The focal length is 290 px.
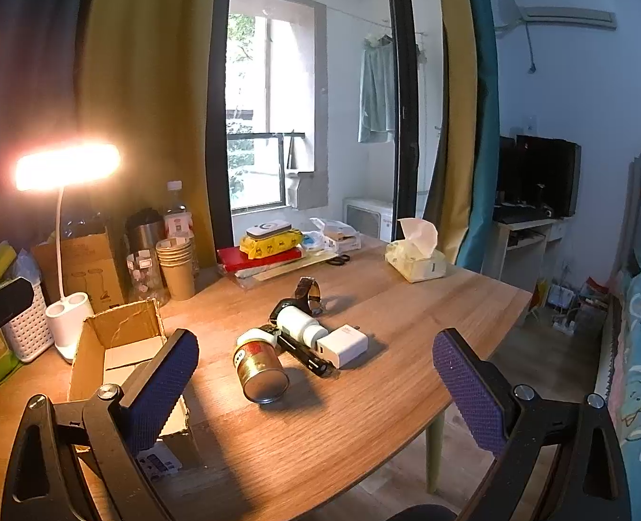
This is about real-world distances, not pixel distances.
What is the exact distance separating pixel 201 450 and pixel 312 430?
0.12m

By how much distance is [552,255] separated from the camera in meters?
1.44

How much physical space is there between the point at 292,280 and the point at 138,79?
1.795ft

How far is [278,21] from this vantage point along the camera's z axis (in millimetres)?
1971

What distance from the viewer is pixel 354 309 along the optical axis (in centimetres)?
50.2

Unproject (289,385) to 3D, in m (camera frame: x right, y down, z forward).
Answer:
(-0.035, 0.145, 0.316)

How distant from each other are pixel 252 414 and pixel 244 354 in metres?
0.07

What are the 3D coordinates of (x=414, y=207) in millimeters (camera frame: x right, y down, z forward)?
(427, -237, 1268)

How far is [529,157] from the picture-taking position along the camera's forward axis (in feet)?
4.54

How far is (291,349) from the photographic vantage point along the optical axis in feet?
1.27

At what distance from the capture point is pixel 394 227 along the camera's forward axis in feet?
4.28

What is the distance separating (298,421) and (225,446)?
85 mm

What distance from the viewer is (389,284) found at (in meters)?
0.58

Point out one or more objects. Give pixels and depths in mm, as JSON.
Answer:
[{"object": "white bottle", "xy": [300, 323], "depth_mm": 404}, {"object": "wooden table", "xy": [391, 414], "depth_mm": 289}, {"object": "charger", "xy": [343, 344], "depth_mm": 374}, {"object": "gold can", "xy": [261, 371], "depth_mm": 289}, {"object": "dark pen-like stick", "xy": [305, 353], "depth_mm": 373}]

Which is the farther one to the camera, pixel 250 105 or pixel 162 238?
pixel 250 105

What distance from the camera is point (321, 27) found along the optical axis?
192.3cm

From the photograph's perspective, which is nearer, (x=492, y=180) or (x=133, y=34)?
(x=133, y=34)

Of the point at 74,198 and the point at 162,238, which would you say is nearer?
the point at 74,198
